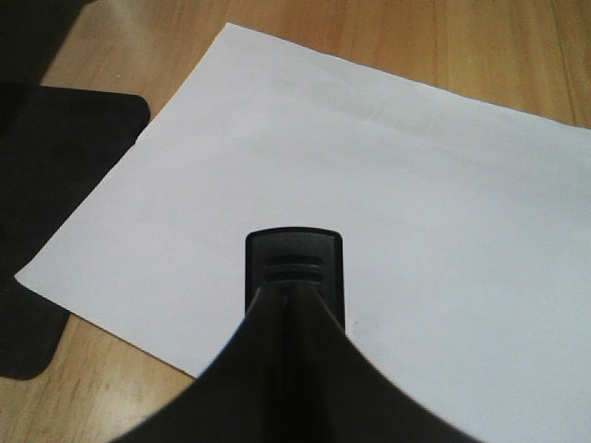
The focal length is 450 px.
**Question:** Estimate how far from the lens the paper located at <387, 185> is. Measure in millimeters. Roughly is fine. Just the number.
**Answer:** 265

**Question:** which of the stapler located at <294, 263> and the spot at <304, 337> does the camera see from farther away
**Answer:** stapler located at <294, 263>

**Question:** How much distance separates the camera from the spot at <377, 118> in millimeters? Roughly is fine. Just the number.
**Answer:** 294

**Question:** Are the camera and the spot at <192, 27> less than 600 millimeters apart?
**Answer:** yes

